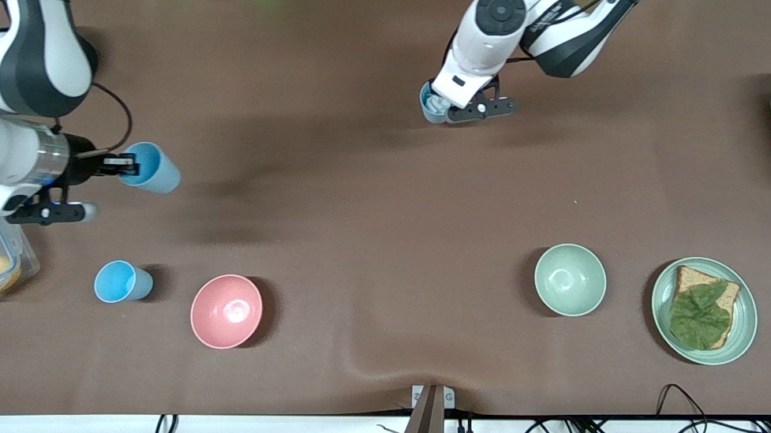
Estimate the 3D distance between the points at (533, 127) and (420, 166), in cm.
26.3
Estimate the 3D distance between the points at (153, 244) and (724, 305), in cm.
112.6
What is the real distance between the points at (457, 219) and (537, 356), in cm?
29.8
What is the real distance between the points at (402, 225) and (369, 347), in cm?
24.0
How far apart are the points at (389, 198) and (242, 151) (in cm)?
34.3
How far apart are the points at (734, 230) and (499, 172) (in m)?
0.484
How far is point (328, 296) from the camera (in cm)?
102.5
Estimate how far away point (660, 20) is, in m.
1.224
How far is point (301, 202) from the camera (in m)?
1.094
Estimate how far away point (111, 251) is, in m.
1.064
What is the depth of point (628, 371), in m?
0.967
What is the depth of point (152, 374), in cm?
98.0
